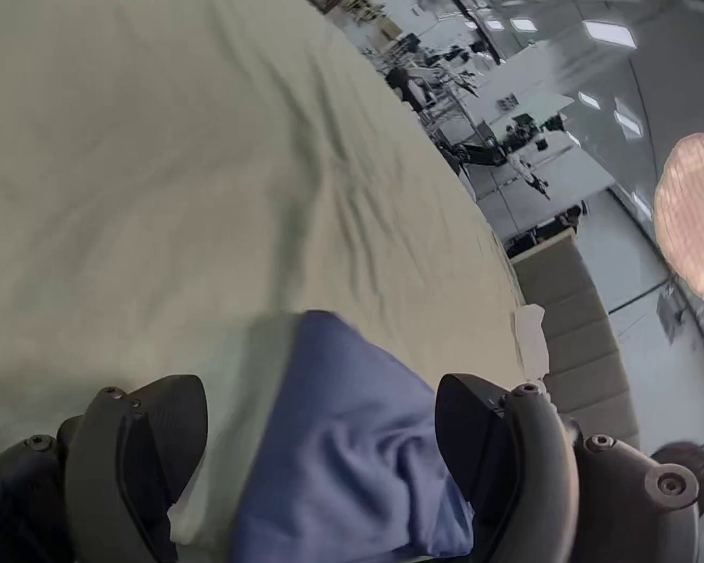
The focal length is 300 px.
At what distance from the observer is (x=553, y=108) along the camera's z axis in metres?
3.270

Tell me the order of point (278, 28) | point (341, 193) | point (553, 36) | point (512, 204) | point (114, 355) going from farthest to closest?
point (553, 36) → point (512, 204) → point (278, 28) → point (341, 193) → point (114, 355)

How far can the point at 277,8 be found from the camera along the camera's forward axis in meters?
0.412

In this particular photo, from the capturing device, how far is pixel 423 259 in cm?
40.6

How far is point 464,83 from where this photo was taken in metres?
3.341

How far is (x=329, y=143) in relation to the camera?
317 millimetres

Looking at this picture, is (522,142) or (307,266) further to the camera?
(522,142)

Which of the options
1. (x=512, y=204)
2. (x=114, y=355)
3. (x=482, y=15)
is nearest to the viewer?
(x=114, y=355)

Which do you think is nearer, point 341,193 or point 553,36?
point 341,193

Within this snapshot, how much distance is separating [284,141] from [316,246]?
10.8 cm

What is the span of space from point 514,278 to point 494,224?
2.238 m

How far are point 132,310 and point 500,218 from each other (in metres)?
3.655

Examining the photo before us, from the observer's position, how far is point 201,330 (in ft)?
0.433

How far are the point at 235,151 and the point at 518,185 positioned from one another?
3.917 metres

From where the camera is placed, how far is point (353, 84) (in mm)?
517

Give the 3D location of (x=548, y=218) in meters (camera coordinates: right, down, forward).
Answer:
(2.065, -0.587, 2.698)

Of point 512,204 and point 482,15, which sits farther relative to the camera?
point 482,15

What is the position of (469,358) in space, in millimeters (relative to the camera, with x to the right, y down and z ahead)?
(175, 117, 423)

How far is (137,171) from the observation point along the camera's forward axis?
126 millimetres

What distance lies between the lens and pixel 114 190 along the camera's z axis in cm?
11.3

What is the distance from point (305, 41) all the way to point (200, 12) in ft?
0.871

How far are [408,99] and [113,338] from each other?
4231 millimetres

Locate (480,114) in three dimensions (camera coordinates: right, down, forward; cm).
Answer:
(266.7, -325.6, 510.4)
